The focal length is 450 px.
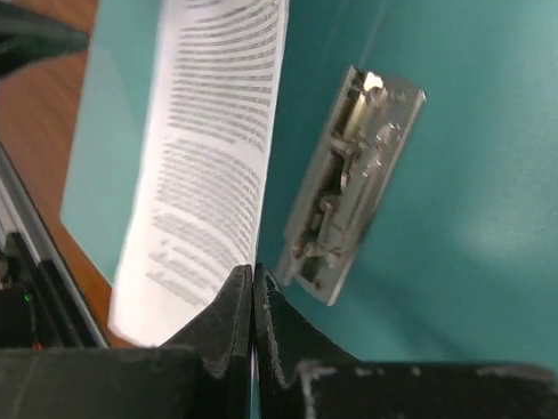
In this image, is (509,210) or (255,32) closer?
(509,210)

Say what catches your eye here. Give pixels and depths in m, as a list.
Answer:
- sheet (215,112): 0.254 m

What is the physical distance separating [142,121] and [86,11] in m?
0.14

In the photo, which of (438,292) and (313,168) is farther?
(313,168)

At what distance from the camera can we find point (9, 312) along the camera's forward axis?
15.60 inches

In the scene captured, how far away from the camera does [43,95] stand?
433 millimetres

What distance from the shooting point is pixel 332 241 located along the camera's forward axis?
0.668ft

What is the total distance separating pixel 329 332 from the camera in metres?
0.21

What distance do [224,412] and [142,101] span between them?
0.30m

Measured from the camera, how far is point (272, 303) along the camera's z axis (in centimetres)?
10.8

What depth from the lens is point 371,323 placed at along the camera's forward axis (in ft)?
0.63

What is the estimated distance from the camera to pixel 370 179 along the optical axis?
0.19 metres

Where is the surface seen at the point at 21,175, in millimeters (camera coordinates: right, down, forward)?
(-283, -38, 478)

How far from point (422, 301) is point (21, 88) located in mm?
479

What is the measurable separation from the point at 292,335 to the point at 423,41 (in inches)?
5.49

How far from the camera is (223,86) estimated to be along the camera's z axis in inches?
9.80

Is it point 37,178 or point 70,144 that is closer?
point 70,144

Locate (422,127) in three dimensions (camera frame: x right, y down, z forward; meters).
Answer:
(0.056, -0.032, 0.179)
